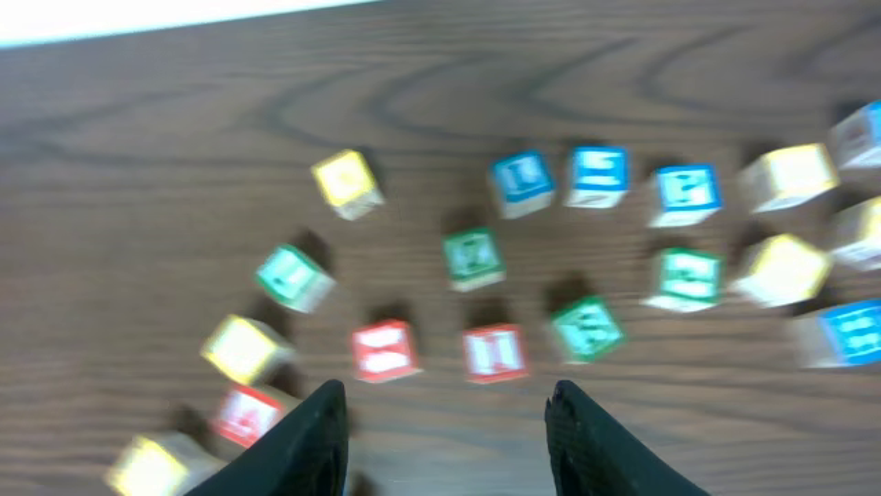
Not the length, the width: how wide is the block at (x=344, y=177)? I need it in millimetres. Around 35 mm, I'd say.
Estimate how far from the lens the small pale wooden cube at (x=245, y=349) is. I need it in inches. The small pale wooden cube at (x=245, y=349) sits about 10.5 in away.
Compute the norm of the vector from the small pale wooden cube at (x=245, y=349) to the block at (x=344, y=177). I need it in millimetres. roughly 123 mm
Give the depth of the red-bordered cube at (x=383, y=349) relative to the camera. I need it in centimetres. It's about 26.2 cm away.
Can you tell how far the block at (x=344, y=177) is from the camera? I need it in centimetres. I'd say 29.2 cm.
